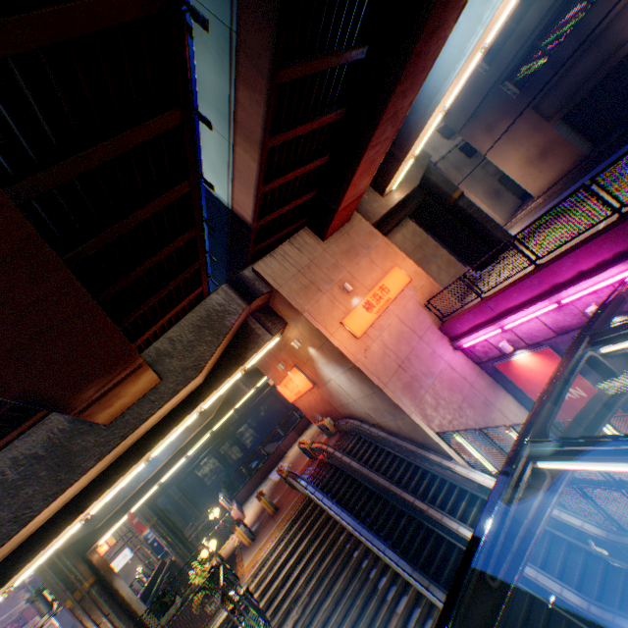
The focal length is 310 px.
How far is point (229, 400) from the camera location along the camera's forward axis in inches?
1025

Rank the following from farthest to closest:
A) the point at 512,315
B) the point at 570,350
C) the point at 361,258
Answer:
the point at 361,258, the point at 512,315, the point at 570,350

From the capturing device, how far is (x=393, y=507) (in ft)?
42.7

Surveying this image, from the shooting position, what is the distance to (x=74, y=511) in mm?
10305

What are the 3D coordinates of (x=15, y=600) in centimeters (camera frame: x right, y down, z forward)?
(-3036, 2906, 3191)

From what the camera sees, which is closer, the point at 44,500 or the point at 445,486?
the point at 44,500

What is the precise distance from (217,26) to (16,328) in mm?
7401

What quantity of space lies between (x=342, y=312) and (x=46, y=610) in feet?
92.6

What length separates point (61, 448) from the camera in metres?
9.72

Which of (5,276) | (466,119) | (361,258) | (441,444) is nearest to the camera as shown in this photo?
(5,276)

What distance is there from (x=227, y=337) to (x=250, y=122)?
7566 millimetres

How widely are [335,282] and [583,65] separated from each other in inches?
921

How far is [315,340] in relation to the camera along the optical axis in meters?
14.1

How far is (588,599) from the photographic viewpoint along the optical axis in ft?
25.9

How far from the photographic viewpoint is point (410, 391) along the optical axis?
13125 mm

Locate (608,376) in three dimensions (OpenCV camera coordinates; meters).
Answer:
(5.63, 1.19, 6.00)

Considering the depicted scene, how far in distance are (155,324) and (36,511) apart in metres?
6.17

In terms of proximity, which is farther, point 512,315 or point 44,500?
point 512,315

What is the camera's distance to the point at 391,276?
15.1m

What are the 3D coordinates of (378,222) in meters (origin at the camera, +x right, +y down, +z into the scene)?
(3.63, -5.19, 17.75)

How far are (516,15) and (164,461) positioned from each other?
130ft

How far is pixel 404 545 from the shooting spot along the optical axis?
11.7m
